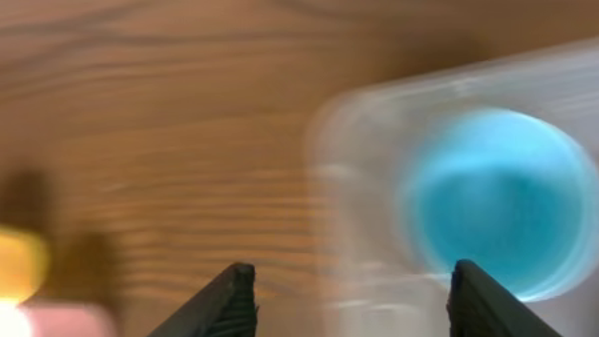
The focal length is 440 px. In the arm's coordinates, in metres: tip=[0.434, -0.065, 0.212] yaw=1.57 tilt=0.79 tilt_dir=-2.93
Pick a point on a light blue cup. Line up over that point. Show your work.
Light blue cup: at (503, 196)
Where the gripper would land: (403, 276)
Offset right in the picture ≈ 0.052 m
Offset up in the picture ≈ 0.035 m
Picture right, in the arm's axes = (cos(yaw), sin(yaw)) = (cos(1.57), sin(1.57)) = (0.001, 1.000)
Picture up, in the arm's axes = (-sin(yaw), cos(yaw)) = (-1.000, 0.001)
Move = offset right · picture right + offset up · picture up = 0.052 · (0.001, 1.000) + 0.035 · (-1.000, 0.001) = (-0.035, 0.052) m
Target = tip + move = (0.434, -0.065) + (-0.035, 0.052) = (0.399, -0.013) m
Distance to move = √((-0.035)² + 0.052²) = 0.063 m
Lined up before moving (within 0.02 m)? 0.063 ≥ 0.02, so no
